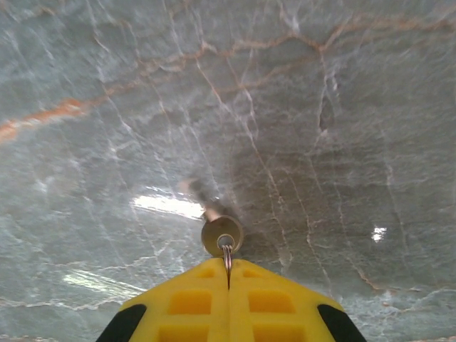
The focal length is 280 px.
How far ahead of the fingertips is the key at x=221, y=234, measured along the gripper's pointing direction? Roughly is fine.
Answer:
1 cm
